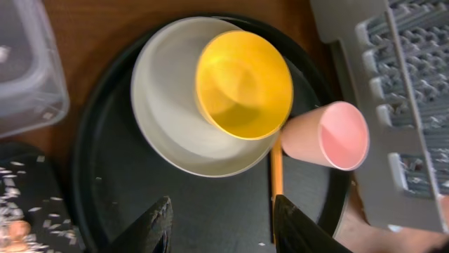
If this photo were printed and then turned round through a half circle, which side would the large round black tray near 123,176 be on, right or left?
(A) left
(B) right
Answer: (B)
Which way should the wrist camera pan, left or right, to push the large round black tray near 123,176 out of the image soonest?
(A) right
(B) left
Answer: (A)
